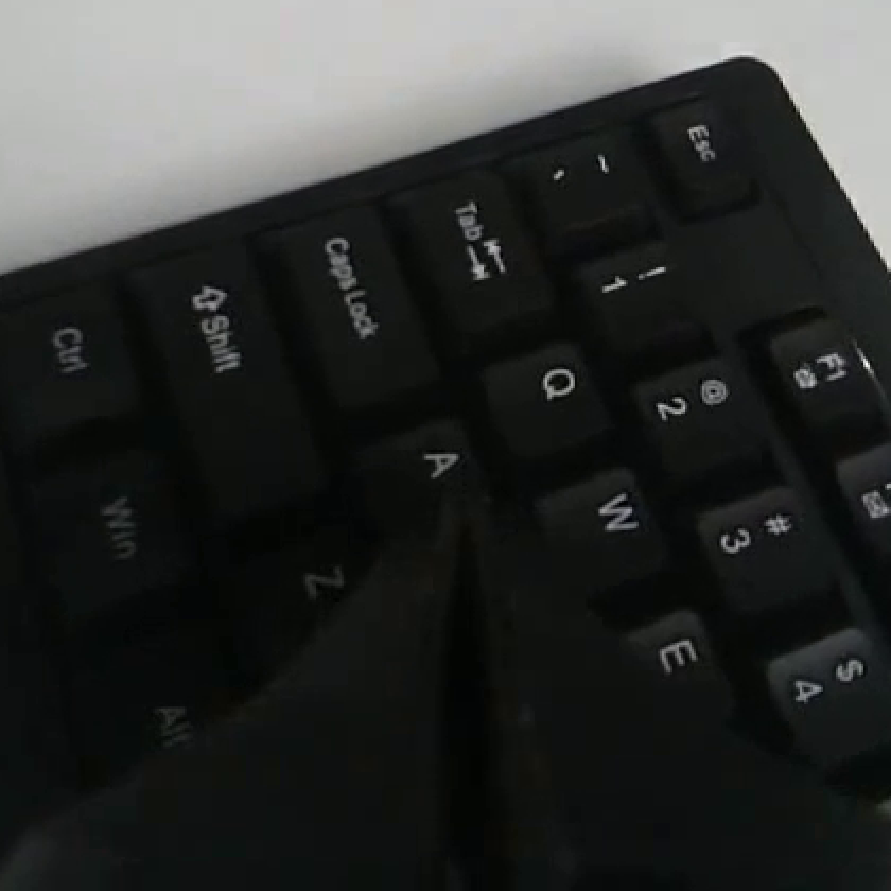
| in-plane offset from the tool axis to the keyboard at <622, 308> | 0.9 in to the right, then 1.1 in up |
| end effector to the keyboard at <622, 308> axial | 1.5 in |
